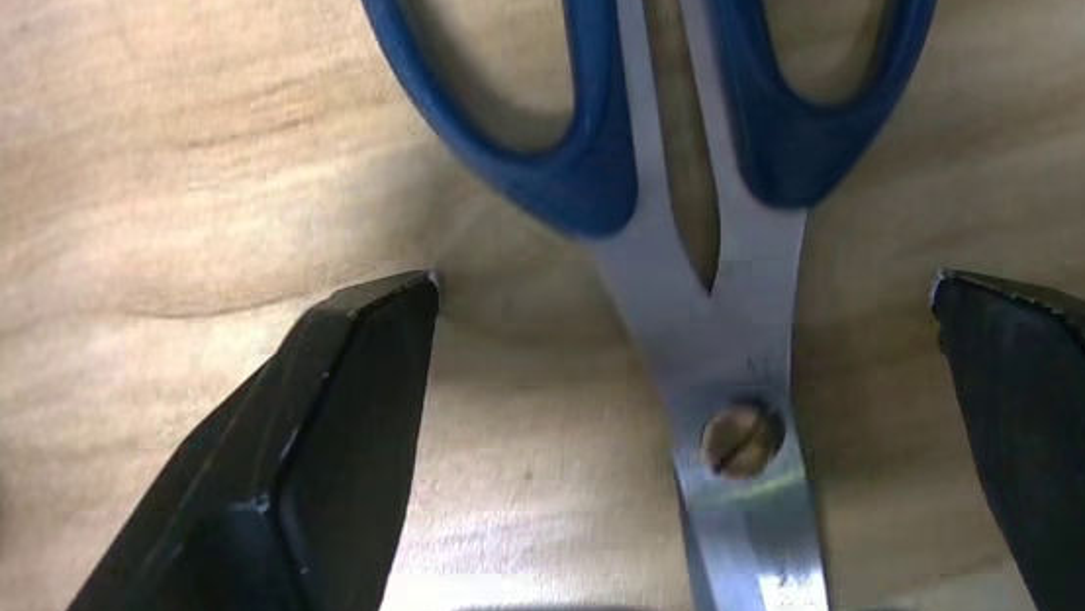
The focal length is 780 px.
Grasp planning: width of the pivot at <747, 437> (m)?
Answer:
0.012
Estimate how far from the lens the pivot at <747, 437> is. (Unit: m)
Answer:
0.104
